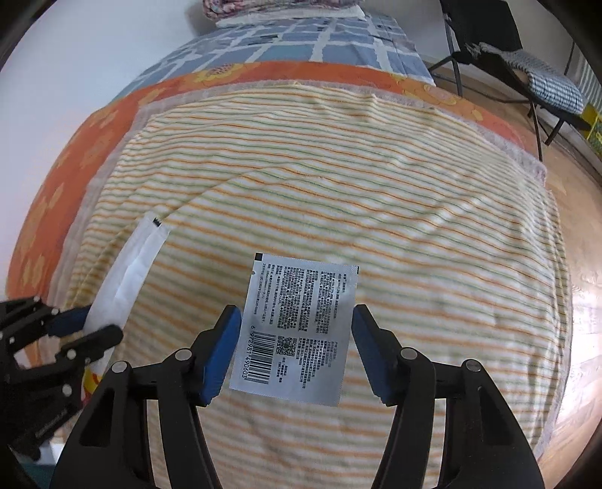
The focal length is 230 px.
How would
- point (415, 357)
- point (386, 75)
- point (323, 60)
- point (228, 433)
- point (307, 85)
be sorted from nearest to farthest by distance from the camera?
point (415, 357) → point (228, 433) → point (307, 85) → point (386, 75) → point (323, 60)

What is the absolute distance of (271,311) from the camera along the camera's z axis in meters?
0.119

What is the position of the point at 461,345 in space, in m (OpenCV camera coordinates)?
(0.118, 0.068, 0.124)

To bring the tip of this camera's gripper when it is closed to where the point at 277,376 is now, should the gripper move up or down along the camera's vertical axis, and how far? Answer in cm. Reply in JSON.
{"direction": "down", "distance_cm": 2.8}

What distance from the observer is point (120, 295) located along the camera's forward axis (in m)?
0.121

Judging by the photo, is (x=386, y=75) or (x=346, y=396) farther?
(x=386, y=75)

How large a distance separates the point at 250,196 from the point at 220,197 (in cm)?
2.6

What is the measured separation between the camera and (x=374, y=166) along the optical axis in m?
0.182

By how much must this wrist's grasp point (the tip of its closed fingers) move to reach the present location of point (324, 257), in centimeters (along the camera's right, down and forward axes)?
(1.8, -3.2, 2.6)

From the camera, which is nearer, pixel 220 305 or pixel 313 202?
pixel 220 305

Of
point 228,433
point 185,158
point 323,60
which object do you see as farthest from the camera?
point 323,60

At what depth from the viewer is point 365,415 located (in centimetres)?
11.4

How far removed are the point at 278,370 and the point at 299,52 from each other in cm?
57.7

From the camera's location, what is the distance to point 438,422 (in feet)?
0.341

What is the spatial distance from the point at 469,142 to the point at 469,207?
106mm

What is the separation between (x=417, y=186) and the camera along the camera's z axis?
173mm

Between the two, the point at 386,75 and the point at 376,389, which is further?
the point at 386,75

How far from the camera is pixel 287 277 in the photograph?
12.5 cm

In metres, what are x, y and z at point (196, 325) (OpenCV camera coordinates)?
(-0.069, 0.052, 0.144)

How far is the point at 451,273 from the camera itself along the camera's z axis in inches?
5.63

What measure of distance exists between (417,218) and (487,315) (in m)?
0.098

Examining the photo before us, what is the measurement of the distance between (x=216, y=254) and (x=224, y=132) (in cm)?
13.7

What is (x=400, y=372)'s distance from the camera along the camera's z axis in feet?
0.224

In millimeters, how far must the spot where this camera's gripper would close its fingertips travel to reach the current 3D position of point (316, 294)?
18

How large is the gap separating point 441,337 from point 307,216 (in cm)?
13.1

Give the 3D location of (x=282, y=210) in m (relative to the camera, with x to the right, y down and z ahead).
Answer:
(-0.010, -0.030, 0.171)

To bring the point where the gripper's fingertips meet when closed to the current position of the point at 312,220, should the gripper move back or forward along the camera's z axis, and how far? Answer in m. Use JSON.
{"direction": "forward", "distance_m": 0.037}
